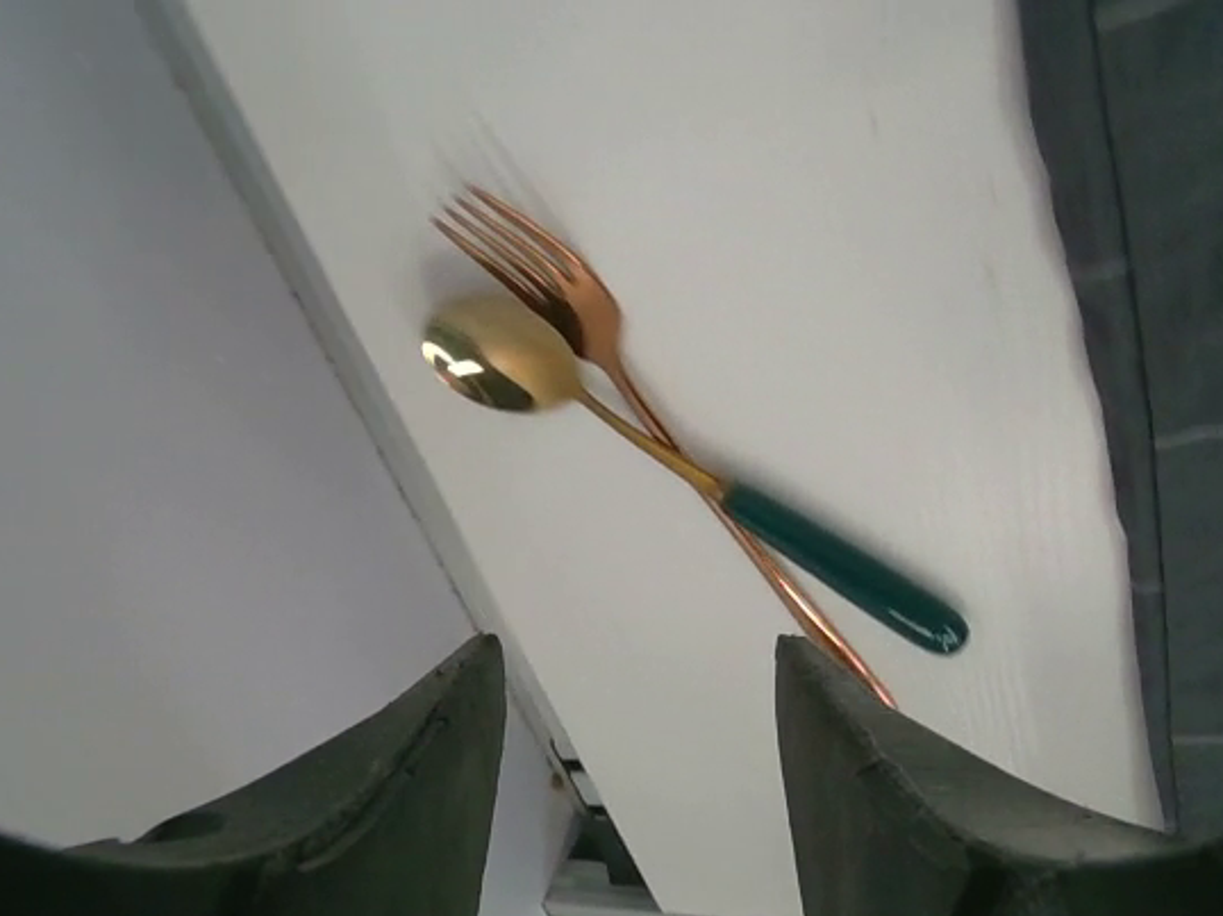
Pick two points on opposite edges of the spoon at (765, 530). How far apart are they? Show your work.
Real size: about 18.3 cm
Opposite edges: (436, 311), (949, 653)
Apparent size = sqrt((949 - 436)^2 + (653 - 311)^2) = 617 px
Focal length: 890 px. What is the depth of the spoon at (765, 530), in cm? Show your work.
Depth = focal length * real size / apparent size = 890 * 18.3 / 617 = 26.4 cm
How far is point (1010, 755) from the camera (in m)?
0.292
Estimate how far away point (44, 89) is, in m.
0.285
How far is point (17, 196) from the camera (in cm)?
27.5
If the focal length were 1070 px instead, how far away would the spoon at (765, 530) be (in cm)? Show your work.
Depth = focal length * real size / apparent size = 1070 * 18.3 / 617 = 31.7 cm
